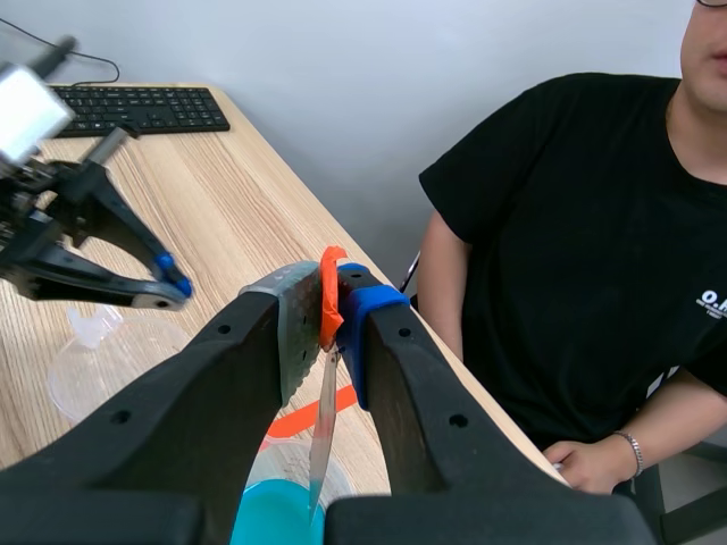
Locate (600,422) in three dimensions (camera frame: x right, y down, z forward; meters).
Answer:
(0.346, 0.230, 0.662)

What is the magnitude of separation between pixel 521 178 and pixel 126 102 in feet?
2.01

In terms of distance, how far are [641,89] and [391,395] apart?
2.134ft

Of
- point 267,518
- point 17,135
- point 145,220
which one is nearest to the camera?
point 17,135

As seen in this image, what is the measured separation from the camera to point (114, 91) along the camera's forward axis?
686 millimetres

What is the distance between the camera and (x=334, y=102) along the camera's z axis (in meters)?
0.83

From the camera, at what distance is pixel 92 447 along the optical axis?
0.06 metres

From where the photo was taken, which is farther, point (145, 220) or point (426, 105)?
point (426, 105)

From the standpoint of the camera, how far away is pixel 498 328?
67.5 cm

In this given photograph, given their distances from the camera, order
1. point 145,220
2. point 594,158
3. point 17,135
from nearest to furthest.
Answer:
point 17,135 → point 145,220 → point 594,158

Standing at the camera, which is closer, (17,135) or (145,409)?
(145,409)

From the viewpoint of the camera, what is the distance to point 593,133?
1.920ft

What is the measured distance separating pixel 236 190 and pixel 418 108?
15.48 inches

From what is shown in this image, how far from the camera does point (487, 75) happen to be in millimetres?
785

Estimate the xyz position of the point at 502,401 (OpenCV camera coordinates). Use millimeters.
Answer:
(204, 203, 684)

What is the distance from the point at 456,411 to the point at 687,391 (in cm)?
76.3

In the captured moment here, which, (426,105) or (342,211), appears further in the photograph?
(342,211)

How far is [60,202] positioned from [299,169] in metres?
0.72

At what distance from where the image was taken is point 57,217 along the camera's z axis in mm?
233

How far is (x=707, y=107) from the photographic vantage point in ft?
1.54

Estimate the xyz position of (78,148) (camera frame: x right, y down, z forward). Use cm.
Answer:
(-39.6, -16.6, 59.7)

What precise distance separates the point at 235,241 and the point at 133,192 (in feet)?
0.49

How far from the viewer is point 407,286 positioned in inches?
36.55
